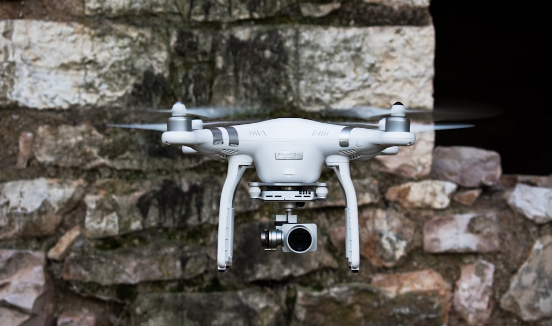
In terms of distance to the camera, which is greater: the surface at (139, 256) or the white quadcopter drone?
The surface at (139, 256).

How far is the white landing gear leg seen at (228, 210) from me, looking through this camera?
I'd estimate 111 centimeters.

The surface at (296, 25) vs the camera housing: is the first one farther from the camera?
Yes.

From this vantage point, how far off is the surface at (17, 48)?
It's 155 centimeters away.

